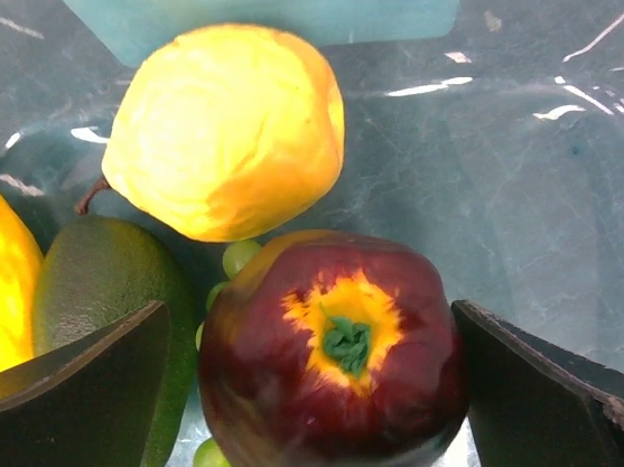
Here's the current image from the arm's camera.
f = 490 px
If one person said the lemon is left of the dark green fruit at (104,288) and another said the dark green fruit at (104,288) is left of the lemon, which claim would be wrong, the second claim or the first claim? -> the first claim
If the robot visits the lemon first and then the dark maroon fruit at (334,366), which way does it travel between them, right or left? -> right
Someone ordered these by distance from the lens, farthest first: the dark maroon fruit at (334,366), then the dark green fruit at (104,288). Is that wrong or correct? -> wrong
Using only one horizontal arrow key, which one, left or right, walks a crosshair from the dark green fruit at (104,288) onto the dark maroon fruit at (334,366)? -> right
